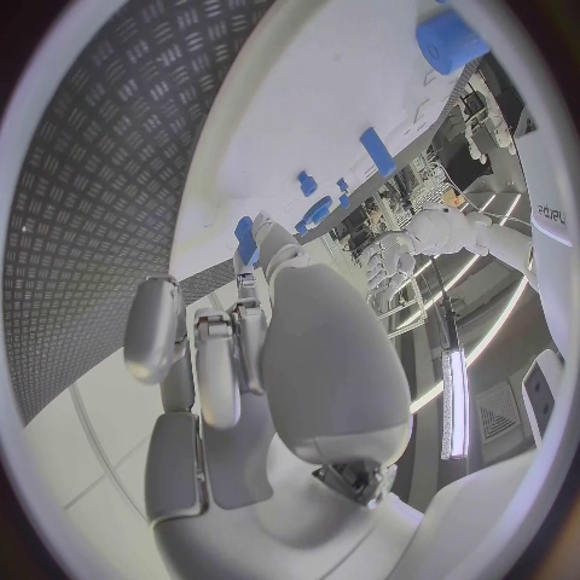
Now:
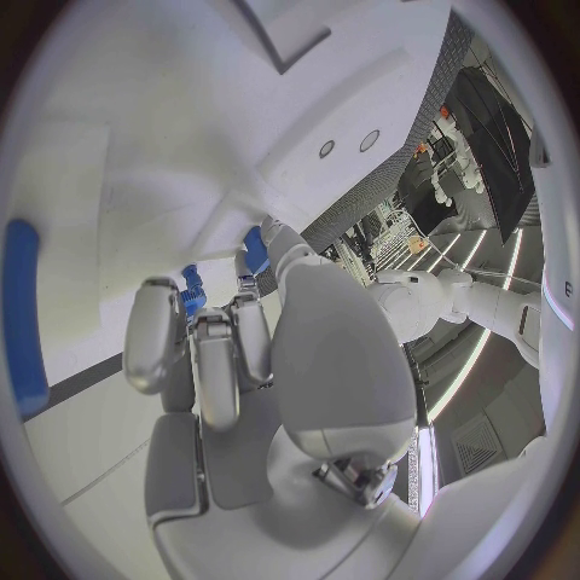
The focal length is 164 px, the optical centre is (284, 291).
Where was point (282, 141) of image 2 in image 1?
[394, 130]
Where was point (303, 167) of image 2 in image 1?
[395, 139]
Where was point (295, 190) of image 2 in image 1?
[388, 148]
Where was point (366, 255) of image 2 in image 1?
[406, 201]
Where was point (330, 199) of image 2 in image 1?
[395, 153]
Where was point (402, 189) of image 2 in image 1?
[436, 141]
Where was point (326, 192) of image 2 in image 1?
[395, 149]
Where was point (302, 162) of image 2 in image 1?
[395, 137]
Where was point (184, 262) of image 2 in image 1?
[341, 176]
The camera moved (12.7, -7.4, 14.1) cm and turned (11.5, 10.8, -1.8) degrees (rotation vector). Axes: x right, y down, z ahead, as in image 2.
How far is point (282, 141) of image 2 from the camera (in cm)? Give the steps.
Match in image 1: (394, 130)
Lens distortion: too large to triangulate
Depth by eye ~ 7.8 cm
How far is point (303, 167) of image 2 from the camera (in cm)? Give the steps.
Match in image 1: (395, 139)
Lens distortion: too large to triangulate
Depth by eye ~ 10.6 cm
